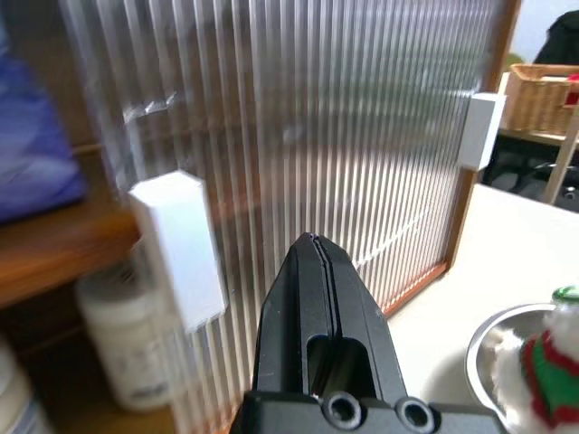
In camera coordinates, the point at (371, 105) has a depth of 0.199 metres.
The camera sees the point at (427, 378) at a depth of 0.286 metres.
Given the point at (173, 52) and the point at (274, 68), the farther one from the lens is the point at (274, 68).
